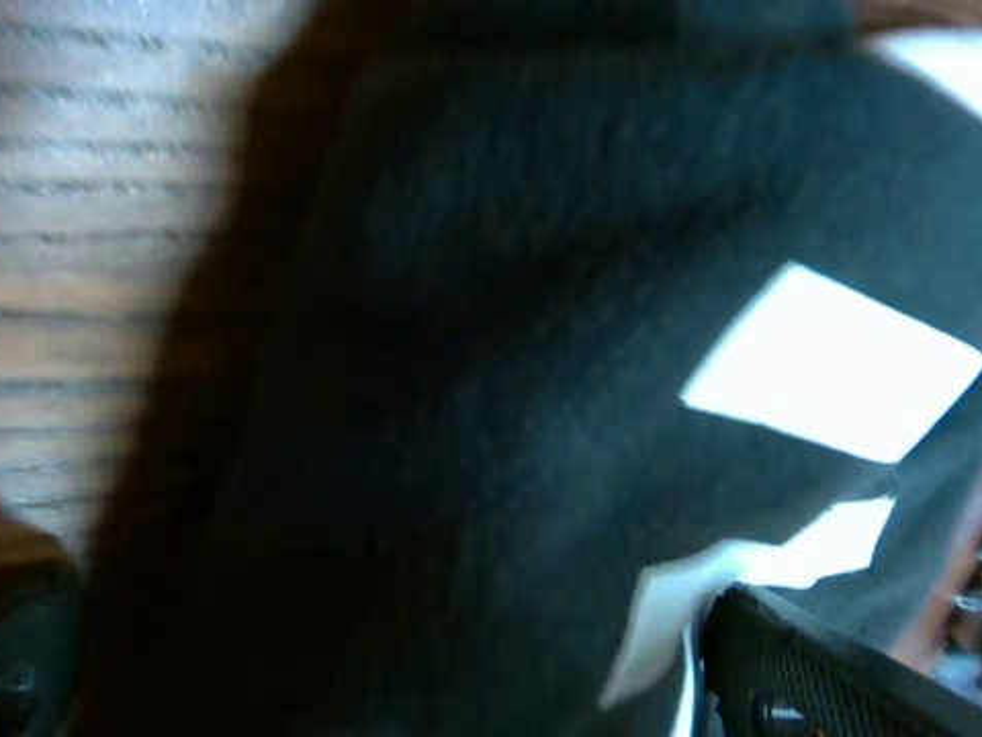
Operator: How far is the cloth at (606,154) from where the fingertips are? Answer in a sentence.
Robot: The Euclidean distance from the gripper fingertips to the cloth at (606,154) is 2.6 in.
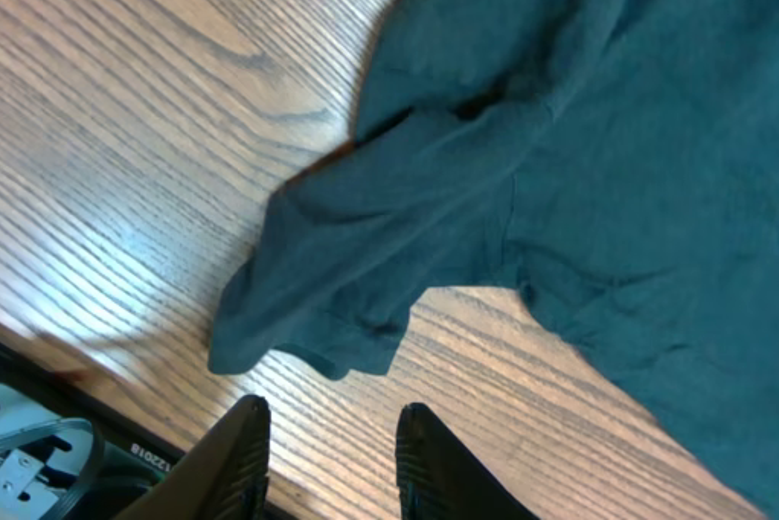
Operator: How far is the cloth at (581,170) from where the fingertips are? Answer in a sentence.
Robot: The Euclidean distance from the gripper fingertips to the cloth at (581,170) is 8.7 in.
